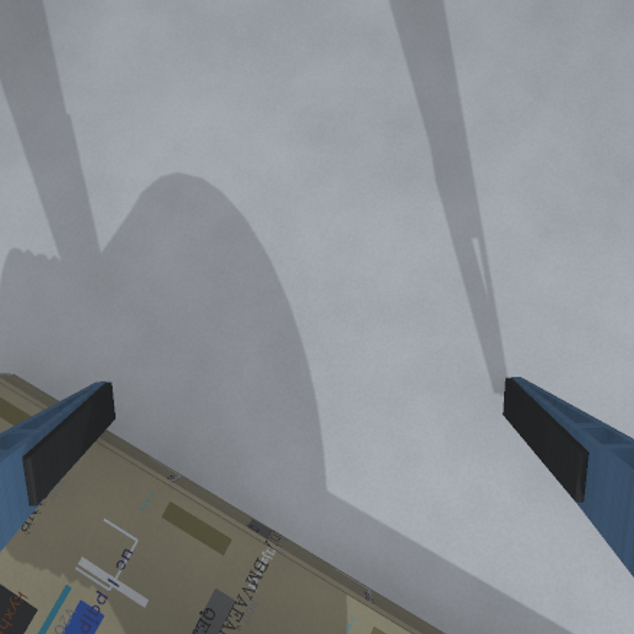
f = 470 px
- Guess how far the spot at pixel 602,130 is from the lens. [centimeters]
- Somewhere near 14.8 centimeters.
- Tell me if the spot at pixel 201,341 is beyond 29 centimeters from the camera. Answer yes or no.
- No.
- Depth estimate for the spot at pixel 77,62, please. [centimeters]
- Approximately 15.7 centimeters.
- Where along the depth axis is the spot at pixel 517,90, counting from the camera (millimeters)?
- That's 151 millimeters.
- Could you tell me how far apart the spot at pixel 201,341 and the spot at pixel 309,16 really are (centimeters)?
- 11.8 centimeters or so.
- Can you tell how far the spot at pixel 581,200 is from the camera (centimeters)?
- Depth: 14.5 centimeters.
